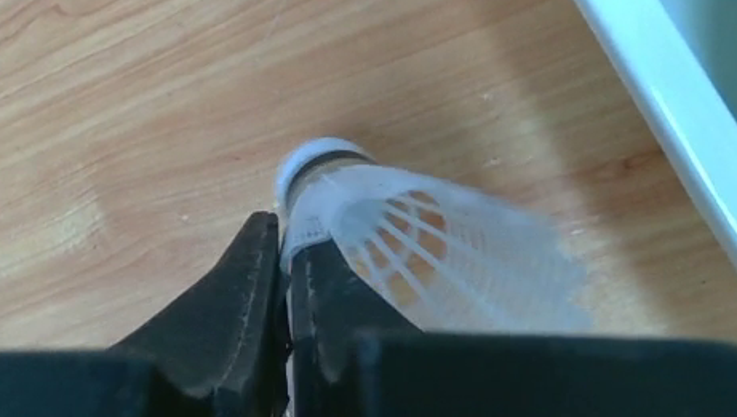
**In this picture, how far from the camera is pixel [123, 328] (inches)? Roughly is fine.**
8 in.

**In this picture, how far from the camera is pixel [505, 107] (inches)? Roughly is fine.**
7 in.

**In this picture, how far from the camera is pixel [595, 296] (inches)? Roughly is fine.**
7 in.

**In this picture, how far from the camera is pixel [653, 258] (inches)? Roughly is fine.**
7 in.

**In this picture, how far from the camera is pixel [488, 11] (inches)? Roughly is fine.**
7 in.

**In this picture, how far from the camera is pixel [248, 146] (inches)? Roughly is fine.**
8 in.

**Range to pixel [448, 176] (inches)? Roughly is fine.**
7 in.

